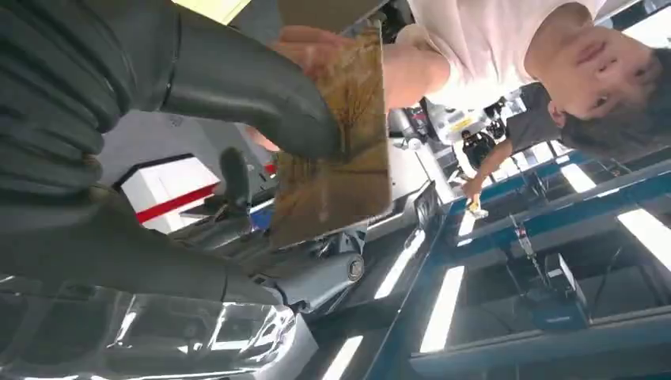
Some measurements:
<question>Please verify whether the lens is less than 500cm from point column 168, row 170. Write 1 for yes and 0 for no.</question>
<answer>1</answer>
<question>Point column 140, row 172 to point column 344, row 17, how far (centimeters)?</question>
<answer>367.8cm.</answer>
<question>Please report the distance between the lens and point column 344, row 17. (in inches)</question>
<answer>11.9in.</answer>
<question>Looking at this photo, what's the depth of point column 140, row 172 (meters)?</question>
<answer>3.408m.</answer>
